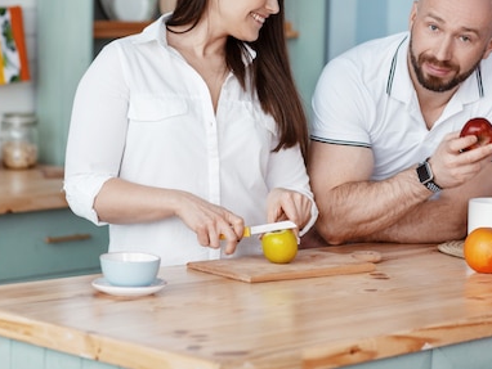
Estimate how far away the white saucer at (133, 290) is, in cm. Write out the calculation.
Edge pixels: (91, 284), (165, 286)
Actual span ~ 11.9 cm
Apparent span = sqrt((165 - 91)**2 + (286 - 284)**2) = 74 px
Focal length ~ 1160 px
Depth = focal length * actual span / apparent span = 1160 * 11.9 / 74 = 186.5 cm
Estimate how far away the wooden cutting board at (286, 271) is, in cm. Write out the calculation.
Edge pixels: (194, 270), (380, 254)
Actual span ~ 34.4 cm
Apparent span = sqrt((380 - 194)**2 + (270 - 254)**2) = 187 px
Depth = focal length * actual span / apparent span = 1160 * 34.4 / 187 = 213.4 cm
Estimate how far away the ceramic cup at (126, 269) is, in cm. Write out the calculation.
Edge pixels: (101, 267), (159, 267)
Actual span ~ 9.5 cm
Apparent span = 159 - 101 = 58 px
Depth = focal length * actual span / apparent span = 1160 * 9.5 / 58 = 190.0 cm
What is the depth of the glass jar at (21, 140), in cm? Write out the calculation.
Edge pixels: (19, 112), (19, 169)
Actual span ~ 19.3 cm
Apparent span = 169 - 112 = 57 px
Depth = focal length * actual span / apparent span = 1160 * 19.3 / 57 = 392.8 cm
